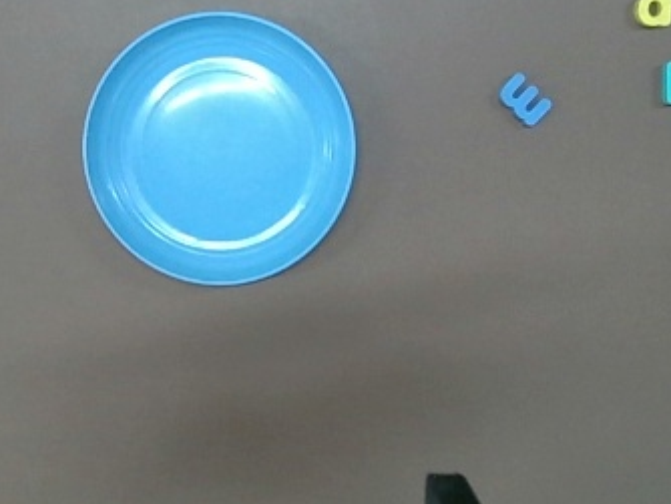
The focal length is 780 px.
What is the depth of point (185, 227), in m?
0.587
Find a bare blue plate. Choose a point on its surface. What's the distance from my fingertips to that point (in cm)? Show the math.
Where the fingertips would meet: at (198, 491), depth ≈ 16.4 cm
Bare blue plate: at (221, 149), depth ≈ 58.2 cm
Ahead = object depth - fingertip depth = 58.2 - 16.4 = 41.8 cm
Right of the fingertips ≈ -0.9 cm
Down from the fingertips ≈ -9.8 cm
Total distance = √(ahead² + right² + down²) = √(41.8² + (-0.9)² + (-9.8)²) = 42.9 cm
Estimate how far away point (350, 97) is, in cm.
58.3
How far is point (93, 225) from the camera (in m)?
0.597
